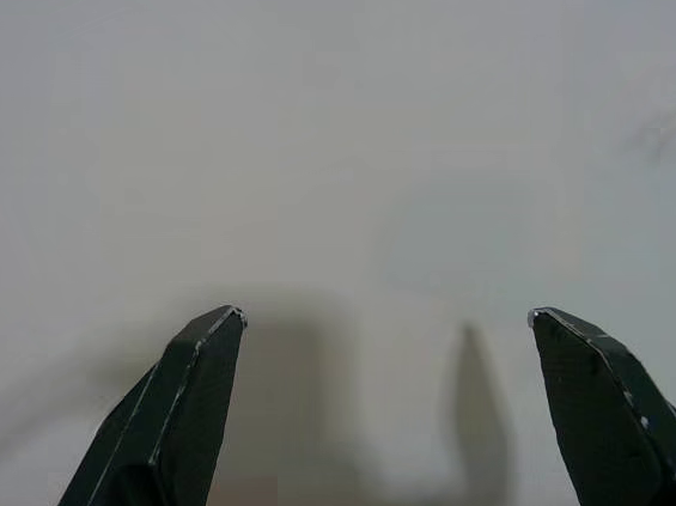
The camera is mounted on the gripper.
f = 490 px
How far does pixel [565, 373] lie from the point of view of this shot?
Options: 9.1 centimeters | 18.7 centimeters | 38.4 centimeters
9.1 centimeters
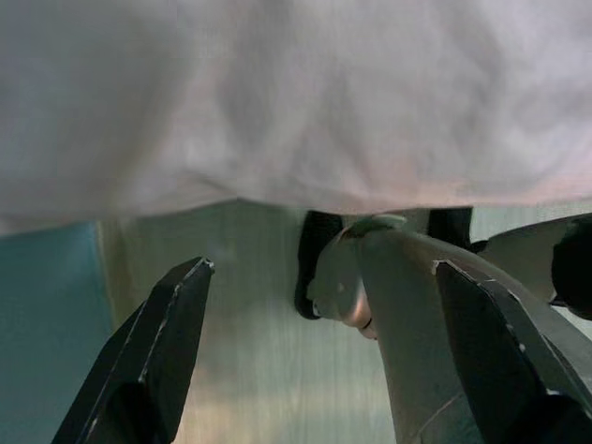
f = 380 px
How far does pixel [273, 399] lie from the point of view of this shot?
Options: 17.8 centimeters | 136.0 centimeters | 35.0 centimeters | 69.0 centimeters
69.0 centimeters
